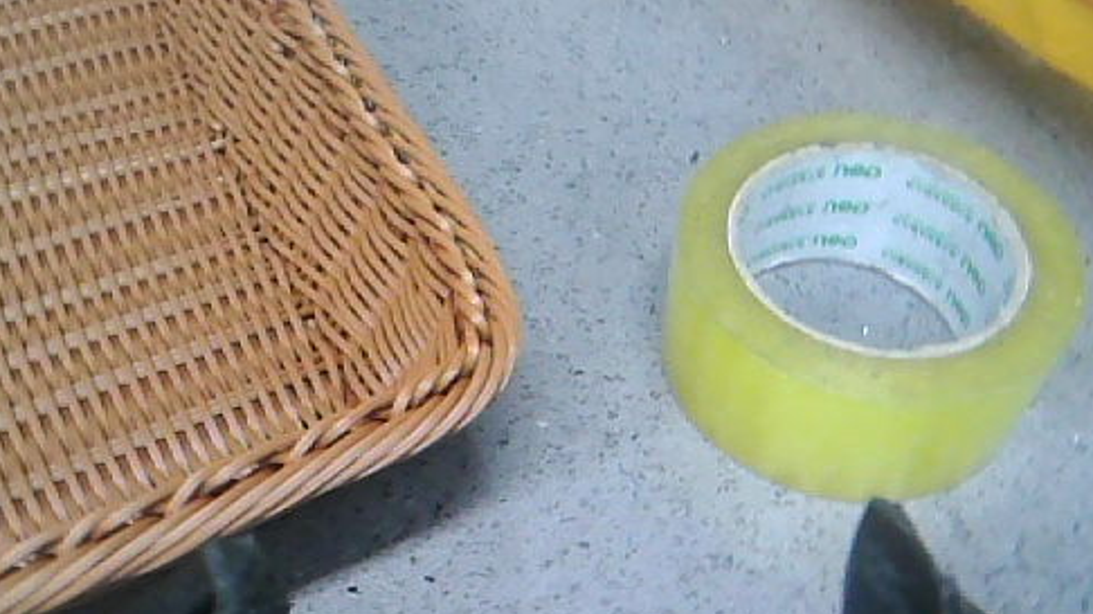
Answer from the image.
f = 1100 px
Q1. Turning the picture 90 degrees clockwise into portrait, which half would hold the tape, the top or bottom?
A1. bottom

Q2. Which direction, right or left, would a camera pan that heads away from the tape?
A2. left

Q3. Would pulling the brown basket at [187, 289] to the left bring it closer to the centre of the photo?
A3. no

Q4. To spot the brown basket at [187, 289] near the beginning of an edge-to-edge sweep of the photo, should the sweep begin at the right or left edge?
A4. left

